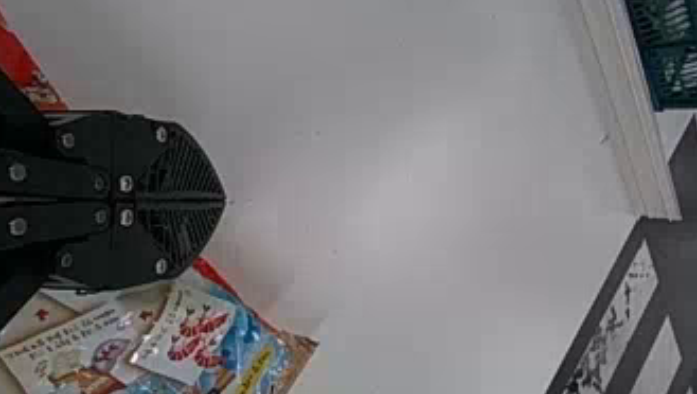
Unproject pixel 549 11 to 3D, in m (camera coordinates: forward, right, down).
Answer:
(0.380, 0.169, -0.156)

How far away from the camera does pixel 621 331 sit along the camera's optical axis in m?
2.388

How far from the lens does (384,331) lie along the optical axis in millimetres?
316

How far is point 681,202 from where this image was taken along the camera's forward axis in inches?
104.24

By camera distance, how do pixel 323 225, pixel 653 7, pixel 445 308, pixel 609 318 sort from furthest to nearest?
pixel 609 318, pixel 653 7, pixel 445 308, pixel 323 225

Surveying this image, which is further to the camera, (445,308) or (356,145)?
(445,308)

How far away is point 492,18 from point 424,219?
0.160m

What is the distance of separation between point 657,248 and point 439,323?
2.746m

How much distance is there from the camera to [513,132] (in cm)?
37.4

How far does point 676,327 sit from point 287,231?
3.499 m

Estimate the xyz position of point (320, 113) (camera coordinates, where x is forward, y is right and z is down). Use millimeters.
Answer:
(264, -16, -48)

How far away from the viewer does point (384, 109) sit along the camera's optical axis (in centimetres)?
29.2

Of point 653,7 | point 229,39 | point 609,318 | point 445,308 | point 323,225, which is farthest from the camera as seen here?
point 609,318

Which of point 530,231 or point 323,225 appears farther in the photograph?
point 530,231

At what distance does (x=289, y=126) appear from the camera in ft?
0.831

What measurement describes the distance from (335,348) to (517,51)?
266 millimetres

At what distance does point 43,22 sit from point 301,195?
0.141 m

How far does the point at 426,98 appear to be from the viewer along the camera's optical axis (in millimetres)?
312

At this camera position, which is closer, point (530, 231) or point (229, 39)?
point (229, 39)

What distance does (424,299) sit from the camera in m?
0.336

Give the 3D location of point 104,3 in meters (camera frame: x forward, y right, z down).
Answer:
(0.196, -0.103, -0.082)

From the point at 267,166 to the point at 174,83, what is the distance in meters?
0.062

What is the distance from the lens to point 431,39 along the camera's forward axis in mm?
307
